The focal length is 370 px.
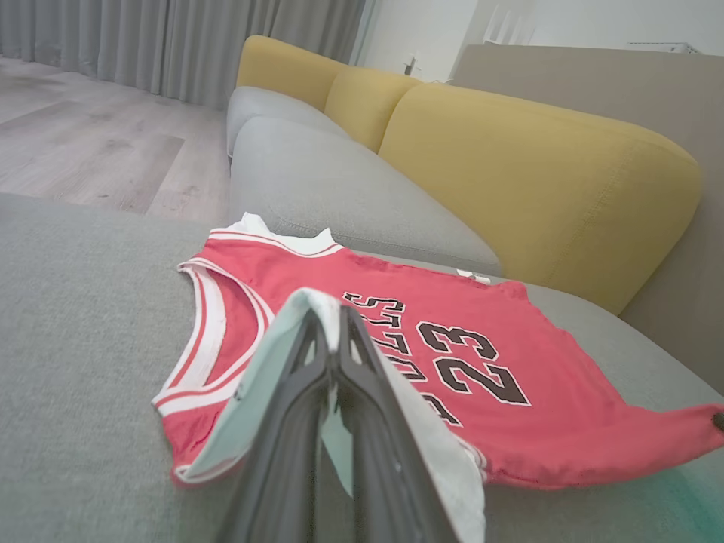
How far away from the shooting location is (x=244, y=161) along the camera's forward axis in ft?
3.456

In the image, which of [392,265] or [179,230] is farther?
[392,265]

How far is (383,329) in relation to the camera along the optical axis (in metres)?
0.333

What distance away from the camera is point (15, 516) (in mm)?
133

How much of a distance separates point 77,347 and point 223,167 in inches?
73.34

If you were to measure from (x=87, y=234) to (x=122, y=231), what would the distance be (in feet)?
0.105

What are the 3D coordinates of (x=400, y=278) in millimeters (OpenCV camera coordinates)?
(45, 9, 444)

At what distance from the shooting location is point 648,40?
1.295 metres

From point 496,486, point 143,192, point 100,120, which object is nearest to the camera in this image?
point 496,486

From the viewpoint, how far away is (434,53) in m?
2.039

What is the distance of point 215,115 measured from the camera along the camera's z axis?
3027 millimetres

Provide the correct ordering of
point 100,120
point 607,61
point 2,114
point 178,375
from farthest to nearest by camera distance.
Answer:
point 100,120, point 2,114, point 607,61, point 178,375

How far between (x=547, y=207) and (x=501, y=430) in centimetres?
68.2

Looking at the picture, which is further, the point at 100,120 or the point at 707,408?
the point at 100,120

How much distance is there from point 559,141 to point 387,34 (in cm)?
233.4

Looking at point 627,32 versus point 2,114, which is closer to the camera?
point 627,32

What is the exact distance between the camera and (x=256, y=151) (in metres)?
1.025

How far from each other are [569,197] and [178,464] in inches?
33.05

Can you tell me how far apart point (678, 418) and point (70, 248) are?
514 mm

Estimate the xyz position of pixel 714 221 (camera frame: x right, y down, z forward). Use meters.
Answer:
(0.745, -0.106, 0.814)

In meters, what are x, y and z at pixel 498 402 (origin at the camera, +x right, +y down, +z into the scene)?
(0.110, 0.106, 0.300)

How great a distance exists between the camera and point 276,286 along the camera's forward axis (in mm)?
332

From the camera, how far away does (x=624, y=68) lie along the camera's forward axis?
1.061 metres
